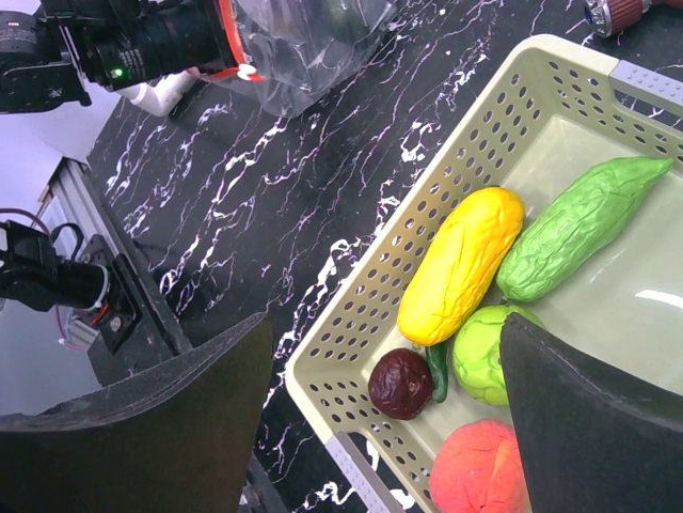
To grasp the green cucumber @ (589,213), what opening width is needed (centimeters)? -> 4.1 centimeters.
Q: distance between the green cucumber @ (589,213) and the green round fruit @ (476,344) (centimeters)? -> 10.8 centimeters.
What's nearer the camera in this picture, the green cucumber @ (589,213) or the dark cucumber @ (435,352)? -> The green cucumber.
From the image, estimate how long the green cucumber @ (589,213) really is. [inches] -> 4.9 inches.
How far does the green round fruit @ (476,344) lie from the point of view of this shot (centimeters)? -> 28.4 centimeters.
